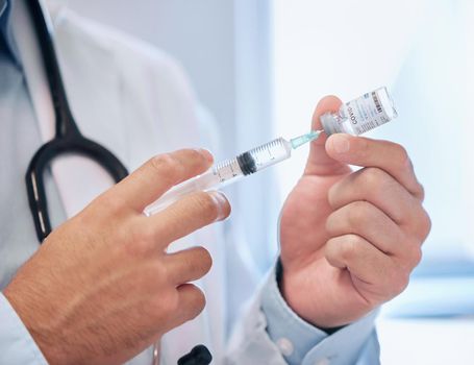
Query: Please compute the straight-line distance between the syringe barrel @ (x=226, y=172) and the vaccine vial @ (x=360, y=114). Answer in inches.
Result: distance from the syringe barrel @ (x=226, y=172) to the vaccine vial @ (x=360, y=114) is roughly 2.7 inches
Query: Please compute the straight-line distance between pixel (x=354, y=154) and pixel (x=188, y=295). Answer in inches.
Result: distance from pixel (x=354, y=154) to pixel (x=188, y=295) is roughly 3.8 inches
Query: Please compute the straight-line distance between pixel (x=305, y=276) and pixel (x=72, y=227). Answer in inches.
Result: distance from pixel (x=305, y=276) to pixel (x=72, y=227) is roughly 5.3 inches
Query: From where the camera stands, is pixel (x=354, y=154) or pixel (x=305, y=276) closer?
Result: In the comparison between pixel (x=354, y=154) and pixel (x=305, y=276), the closer to the camera is pixel (x=354, y=154).
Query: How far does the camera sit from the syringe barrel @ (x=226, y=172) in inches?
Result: In this image, the depth of the syringe barrel @ (x=226, y=172) is roughly 14.3 inches.
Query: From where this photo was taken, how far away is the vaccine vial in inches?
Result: The camera depth at the vaccine vial is 13.4 inches.
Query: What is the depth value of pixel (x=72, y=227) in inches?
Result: Looking through the camera, pixel (x=72, y=227) is about 12.9 inches away.
